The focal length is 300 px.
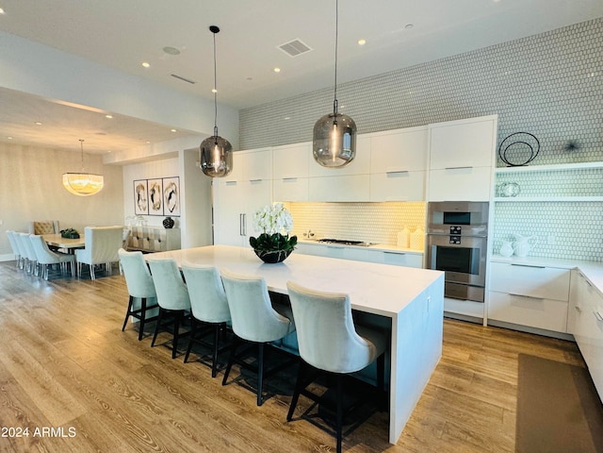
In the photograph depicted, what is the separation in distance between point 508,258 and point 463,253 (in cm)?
48

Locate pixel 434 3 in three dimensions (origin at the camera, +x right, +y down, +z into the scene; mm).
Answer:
(1340, -2239, 3000)

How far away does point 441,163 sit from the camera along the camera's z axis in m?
3.73

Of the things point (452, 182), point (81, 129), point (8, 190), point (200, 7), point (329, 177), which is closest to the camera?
point (200, 7)

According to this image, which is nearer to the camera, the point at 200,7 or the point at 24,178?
the point at 200,7

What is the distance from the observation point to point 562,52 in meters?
3.38

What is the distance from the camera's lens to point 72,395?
7.61ft

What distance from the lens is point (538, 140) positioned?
3.56 m

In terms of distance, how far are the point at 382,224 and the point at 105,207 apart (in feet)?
30.5

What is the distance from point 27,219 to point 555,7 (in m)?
11.5

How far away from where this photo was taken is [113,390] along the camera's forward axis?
7.86ft

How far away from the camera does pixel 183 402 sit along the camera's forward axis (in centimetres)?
225

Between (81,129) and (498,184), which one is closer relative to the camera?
(498,184)

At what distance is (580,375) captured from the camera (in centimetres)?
259

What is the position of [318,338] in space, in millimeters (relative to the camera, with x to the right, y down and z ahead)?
(104, 666, 1780)

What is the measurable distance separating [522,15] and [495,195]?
6.34 feet

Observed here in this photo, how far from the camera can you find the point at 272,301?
2.93 m

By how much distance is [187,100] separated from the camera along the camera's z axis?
18.3 ft

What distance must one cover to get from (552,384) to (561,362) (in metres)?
0.48

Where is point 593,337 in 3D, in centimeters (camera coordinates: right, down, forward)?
(232, 88, 238)

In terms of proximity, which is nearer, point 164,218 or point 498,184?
point 498,184

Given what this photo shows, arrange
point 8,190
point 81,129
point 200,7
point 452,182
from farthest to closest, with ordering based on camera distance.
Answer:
point 8,190, point 81,129, point 452,182, point 200,7

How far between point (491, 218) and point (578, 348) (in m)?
1.54
